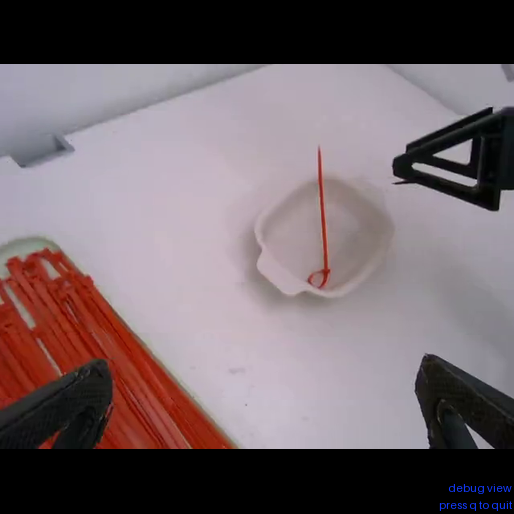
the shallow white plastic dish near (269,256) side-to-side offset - right: 6 millimetres
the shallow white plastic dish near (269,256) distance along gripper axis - 242 millimetres
